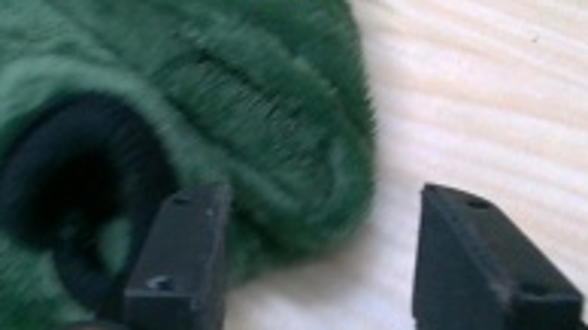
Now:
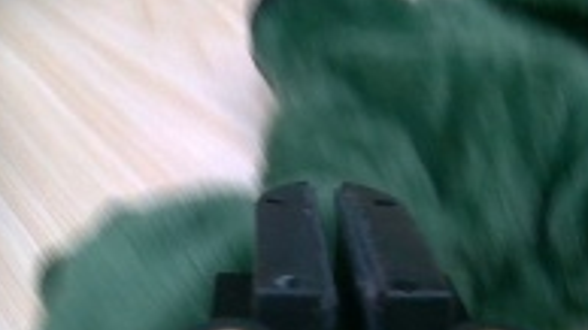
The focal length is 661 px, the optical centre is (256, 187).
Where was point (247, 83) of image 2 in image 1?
out of view
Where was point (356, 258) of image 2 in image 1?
on the gripper
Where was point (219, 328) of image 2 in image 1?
on the gripper
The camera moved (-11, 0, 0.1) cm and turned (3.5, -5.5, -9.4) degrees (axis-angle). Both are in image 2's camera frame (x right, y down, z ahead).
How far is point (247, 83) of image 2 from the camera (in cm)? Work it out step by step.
Match in image 1: out of view, so can't triangulate
Estimated depth ≈ 24.9 cm
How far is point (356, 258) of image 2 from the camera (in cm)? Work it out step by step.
Match in image 1: it moves with the camera, so can't triangulate
Estimated depth ≈ 8.4 cm
